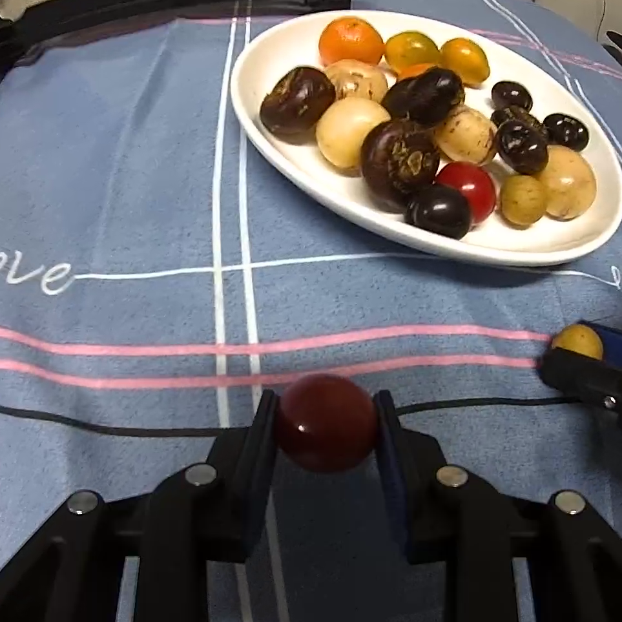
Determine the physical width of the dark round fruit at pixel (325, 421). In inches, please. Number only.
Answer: 1.1
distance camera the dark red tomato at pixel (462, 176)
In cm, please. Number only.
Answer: 17.2
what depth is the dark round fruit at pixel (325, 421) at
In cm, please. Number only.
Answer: 10.1
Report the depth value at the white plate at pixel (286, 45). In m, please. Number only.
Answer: 0.233
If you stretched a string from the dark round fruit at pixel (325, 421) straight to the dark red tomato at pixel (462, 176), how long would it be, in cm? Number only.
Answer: 13.1
